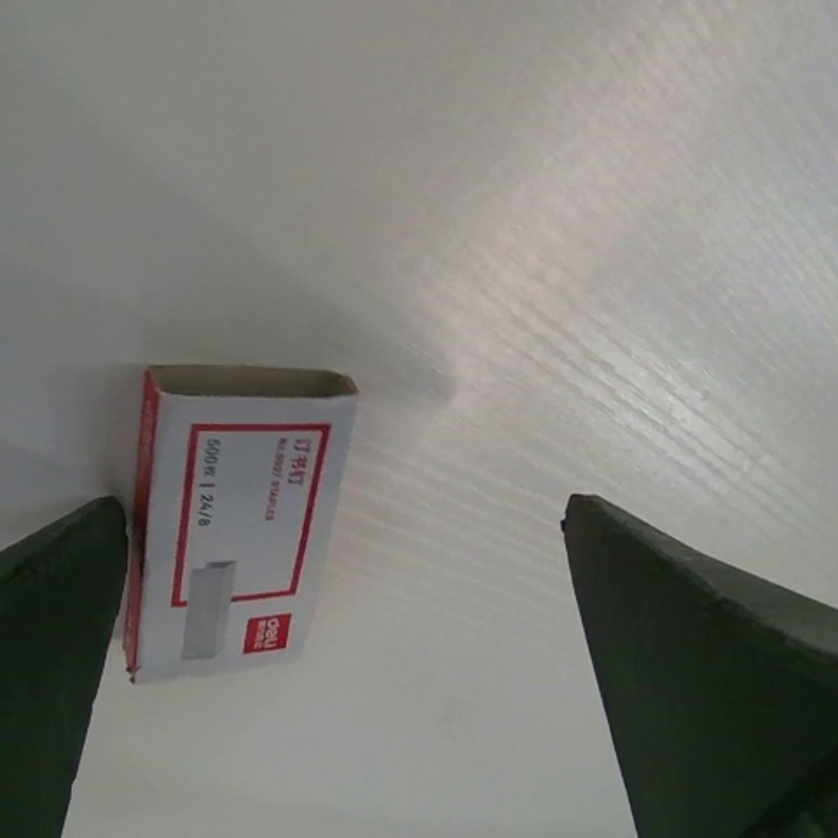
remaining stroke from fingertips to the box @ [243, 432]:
0.005m
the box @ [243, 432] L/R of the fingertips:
left
